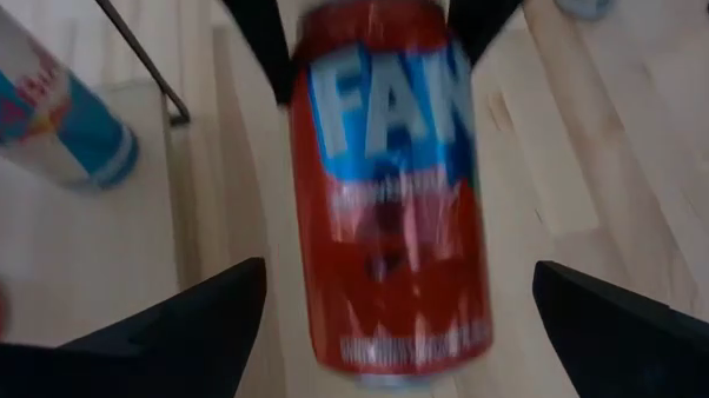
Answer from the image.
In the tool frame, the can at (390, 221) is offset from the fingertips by 0.6 centimetres to the left, 1.7 centimetres up and 0.4 centimetres forward.
